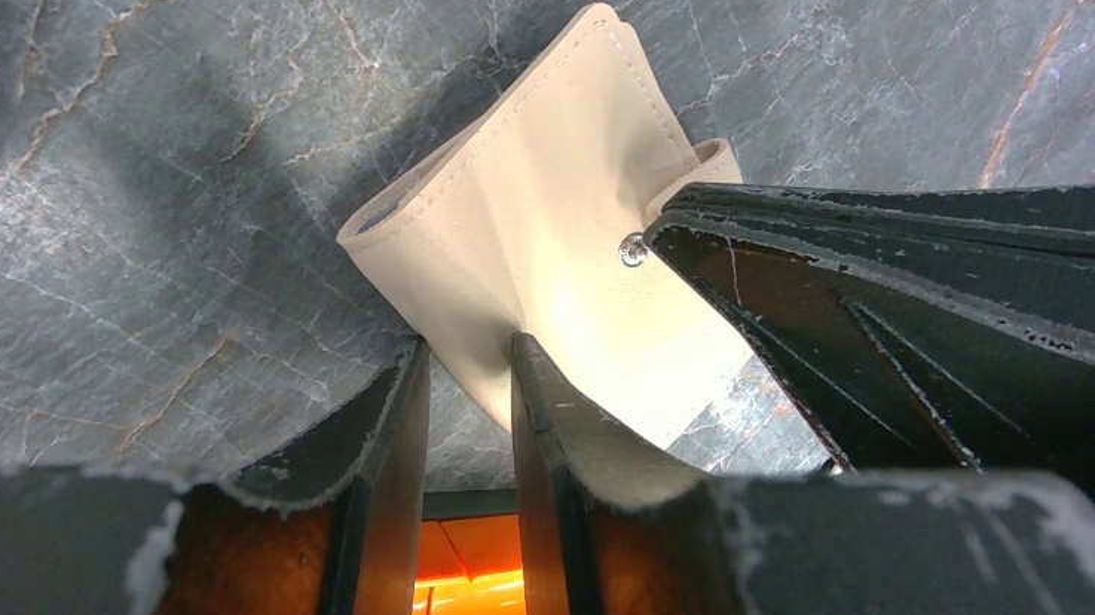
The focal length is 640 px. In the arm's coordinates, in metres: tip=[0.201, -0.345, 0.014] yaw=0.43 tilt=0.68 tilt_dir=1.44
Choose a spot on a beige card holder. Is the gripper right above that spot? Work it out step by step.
Beige card holder: at (485, 241)
Going straight down, the gripper lands at: (466, 349)
Gap right in the picture: about -0.001 m
Gap up in the picture: about 0.029 m
Picture right, in the arm's axes = (cos(yaw), sin(yaw)) = (cos(0.43), sin(0.43)) = (0.909, 0.417)
Picture up, in the arm's axes = (-sin(yaw), cos(yaw)) = (-0.417, 0.909)
Move = gap right * picture right + gap up * picture up = -0.001 * (0.909, 0.417) + 0.029 * (-0.417, 0.909) = (-0.013, 0.026) m
New position = tip + move = (0.201, -0.345) + (-0.013, 0.026) = (0.188, -0.319) m
Length of the move = sqrt((-0.013)^2 + 0.026^2) = 0.029 m
Lined up (within 0.02 m)? 0.029 >= 0.02, so no
